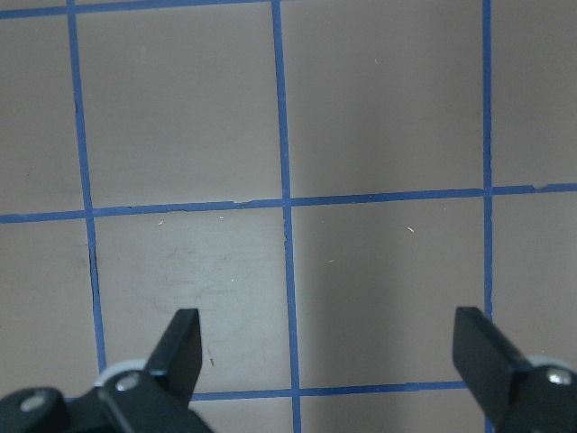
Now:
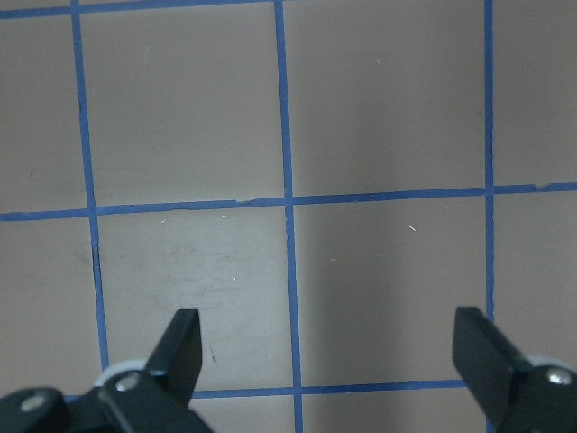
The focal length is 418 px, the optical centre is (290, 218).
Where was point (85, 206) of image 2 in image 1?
[81, 207]
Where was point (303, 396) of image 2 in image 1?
[301, 398]
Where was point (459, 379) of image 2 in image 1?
[459, 380]
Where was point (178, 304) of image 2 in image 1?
[175, 306]
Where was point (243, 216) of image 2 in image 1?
[241, 218]
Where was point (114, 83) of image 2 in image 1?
[111, 84]
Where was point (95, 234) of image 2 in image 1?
[92, 235]
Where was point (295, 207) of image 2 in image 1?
[293, 208]
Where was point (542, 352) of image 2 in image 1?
[541, 352]
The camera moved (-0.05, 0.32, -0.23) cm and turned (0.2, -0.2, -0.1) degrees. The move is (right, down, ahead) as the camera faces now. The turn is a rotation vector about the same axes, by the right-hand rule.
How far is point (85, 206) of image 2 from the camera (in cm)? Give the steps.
Match in image 1: (81, 207)
Lens distortion: small
Without the rotation = (81, 207) rotated by (-0.2, 0.2, 0.1) degrees = (83, 208)
Disparity in x = 83 - 85 = -2 px, too small to triangulate
Depth by eye ≈ 50.7 cm
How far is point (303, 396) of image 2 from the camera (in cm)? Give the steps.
Match in image 1: (301, 398)
Lens distortion: small
Without the rotation = (301, 398) rotated by (-0.2, 0.2, 0.1) degrees = (302, 400)
Disparity in y = 400 - 396 = 4 px, too small to triangulate
Depth by eye ≈ 51.4 cm
